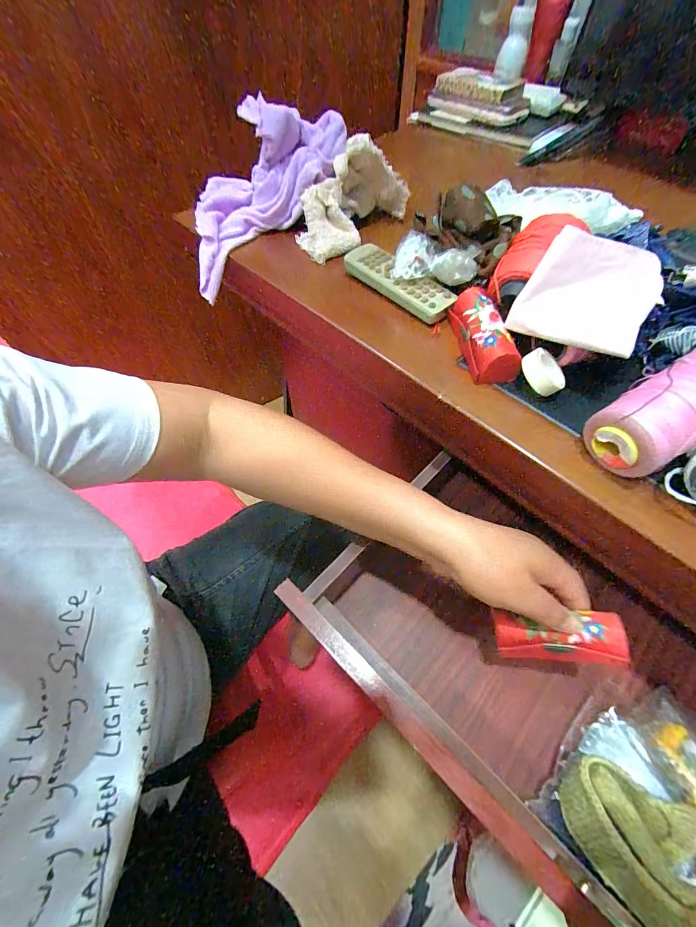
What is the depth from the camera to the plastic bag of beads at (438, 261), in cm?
33.0
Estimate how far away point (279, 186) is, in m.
0.36
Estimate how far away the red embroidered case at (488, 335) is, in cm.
30.1
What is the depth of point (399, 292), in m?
0.34
